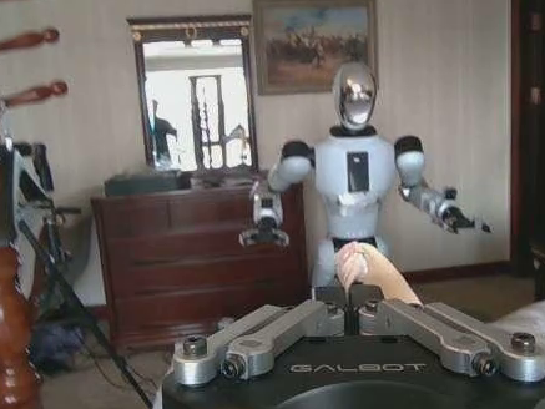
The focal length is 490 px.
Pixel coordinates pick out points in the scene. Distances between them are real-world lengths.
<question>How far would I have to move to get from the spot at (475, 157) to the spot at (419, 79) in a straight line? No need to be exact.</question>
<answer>69 cm</answer>
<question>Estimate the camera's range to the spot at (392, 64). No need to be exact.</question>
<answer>320 cm</answer>
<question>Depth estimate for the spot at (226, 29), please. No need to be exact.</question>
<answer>304 cm</answer>
